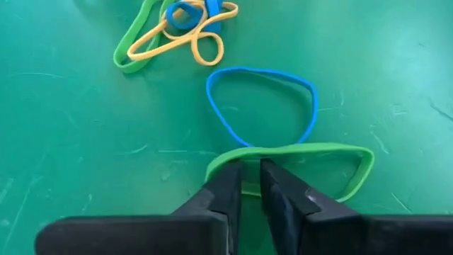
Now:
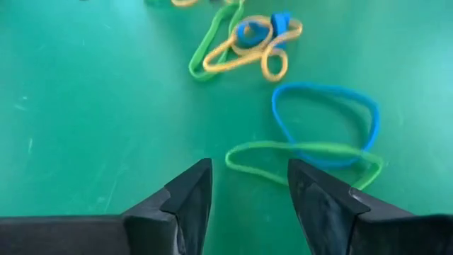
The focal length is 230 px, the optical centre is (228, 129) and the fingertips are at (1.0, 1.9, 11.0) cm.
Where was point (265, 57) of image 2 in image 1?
[195, 40]
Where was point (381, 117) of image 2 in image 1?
[321, 99]
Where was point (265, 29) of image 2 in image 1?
[199, 11]
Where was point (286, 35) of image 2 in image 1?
[219, 16]
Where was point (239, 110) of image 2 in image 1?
[171, 101]
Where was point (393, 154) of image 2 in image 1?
[336, 133]
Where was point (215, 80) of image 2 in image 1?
[144, 69]
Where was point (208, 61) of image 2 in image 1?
[134, 49]
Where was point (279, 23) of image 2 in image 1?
[210, 4]
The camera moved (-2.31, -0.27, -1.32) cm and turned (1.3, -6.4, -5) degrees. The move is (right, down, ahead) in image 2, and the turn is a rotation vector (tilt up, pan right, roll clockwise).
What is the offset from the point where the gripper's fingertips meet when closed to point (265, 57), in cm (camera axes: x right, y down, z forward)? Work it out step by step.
Match in image 1: (195, 40)
Lens distortion: small
With the camera's turn undone = (195, 40) rotated by (-1.3, 6.4, 5) degrees = (229, 45)
Shift in x = 229 − 265 = -36 px
Pixels from centre = 229 − 228 = 1 px
Depth = (focal length × move right − pixels from centre × move ahead) / shift = (230 × (-2.31) − 1 × (-1.32)) / (-36) = (-531.3 − (-1.32)) / (-36) = -529.98 / (-36) = 14.7 cm
Right of the camera = (x − centre x) × depth / focal length = (265 − 228) × 14.7 / 230 = 2.4 cm
Down from the camera = (y − centre y) × depth / focal length = (57 − 129) × 14.7 / 230 = -4.6 cm
Offset = (right, down, depth) − fingertips = (2.4, -4.6, 14.7) − (1.0, 1.9, 11.0) = (1.4, -6.5, 3.7) cm
Between the fingers? no
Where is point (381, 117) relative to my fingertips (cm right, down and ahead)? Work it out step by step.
Match in image 1: (321, 99)
Lens distortion: small
With the camera's turn undone = (321, 99) rotated by (-1.3, 6.4, 5) degrees = (354, 113)
Shift in x = 354 − 381 = -27 px
Pixels from centre = 354 − 228 = 126 px
Depth = (focal length × move right − pixels from centre × move ahead) / shift = (230 × (-2.31) − 126 × (-1.32)) / (-27) = (-531.3 − (-166.32)) / (-27) = -364.98 / (-27) = 13.5 cm
Right of the camera = (x − centre x) × depth / focal length = (381 − 228) × 13.5 / 230 = 9.0 cm
Down from the camera = (y − centre y) × depth / focal length = (117 − 129) × 13.5 / 230 = -0.7 cm
Offset = (right, down, depth) − fingertips = (9.0, -0.7, 13.5) − (1.0, 1.9, 11.0) = (8.0, -2.6, 2.5) cm
Between the fingers? no
